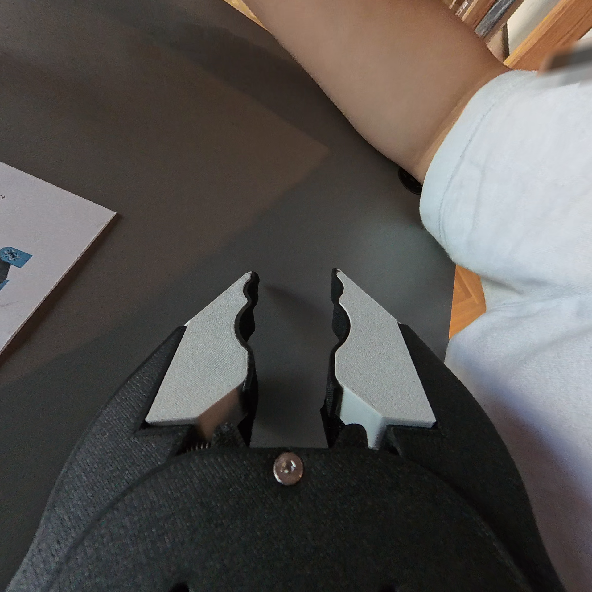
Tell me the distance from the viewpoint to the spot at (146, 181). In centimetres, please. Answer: Depth: 15.7 cm.
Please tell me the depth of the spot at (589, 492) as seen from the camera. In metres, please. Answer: Estimated at 0.103 m.
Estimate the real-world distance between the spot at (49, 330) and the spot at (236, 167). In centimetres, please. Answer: roughly 14.9 cm
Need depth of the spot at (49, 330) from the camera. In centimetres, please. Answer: The depth is 11.6 cm.
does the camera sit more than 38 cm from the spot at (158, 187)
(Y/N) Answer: N
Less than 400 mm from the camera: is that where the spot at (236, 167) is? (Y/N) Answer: Y
